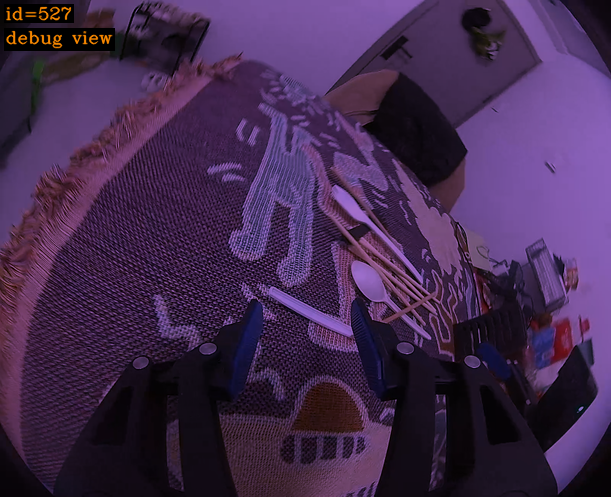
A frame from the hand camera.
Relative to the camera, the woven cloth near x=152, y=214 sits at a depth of 13 cm.
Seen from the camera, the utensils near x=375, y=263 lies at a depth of 24 cm.
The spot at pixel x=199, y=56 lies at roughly 116 cm from the camera.
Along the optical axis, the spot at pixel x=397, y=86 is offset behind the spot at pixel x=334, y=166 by 18 cm.
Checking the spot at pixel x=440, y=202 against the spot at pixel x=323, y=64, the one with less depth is the spot at pixel x=440, y=202.
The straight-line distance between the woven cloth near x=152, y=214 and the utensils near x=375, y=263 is 21 cm.
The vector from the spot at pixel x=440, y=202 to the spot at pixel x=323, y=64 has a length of 126 cm.
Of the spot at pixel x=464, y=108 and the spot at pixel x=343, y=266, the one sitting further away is the spot at pixel x=464, y=108.
